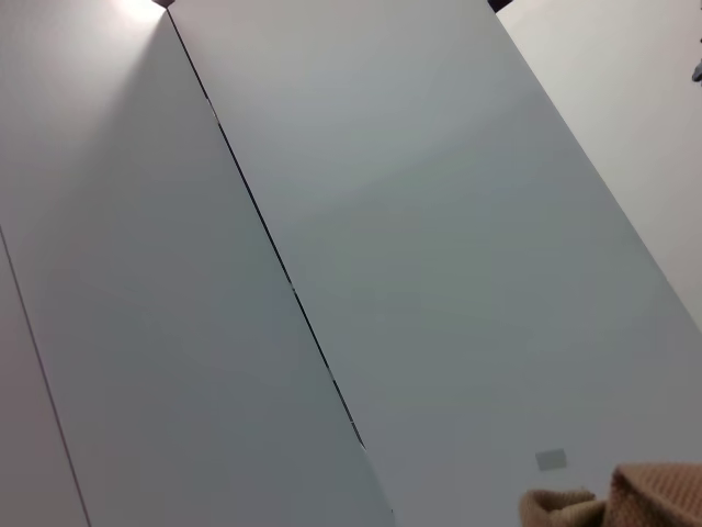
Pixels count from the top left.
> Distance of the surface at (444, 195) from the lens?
87.1 cm
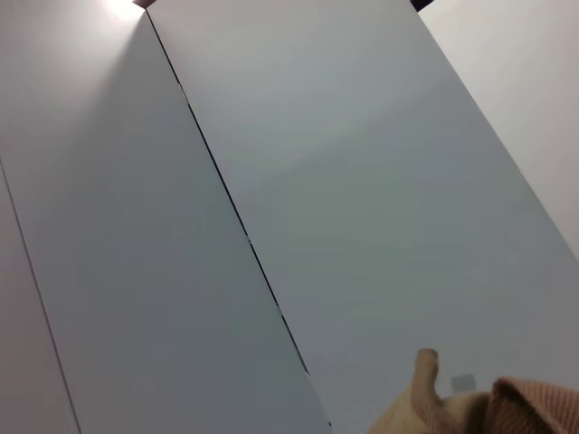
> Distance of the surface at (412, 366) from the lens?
79.0 cm
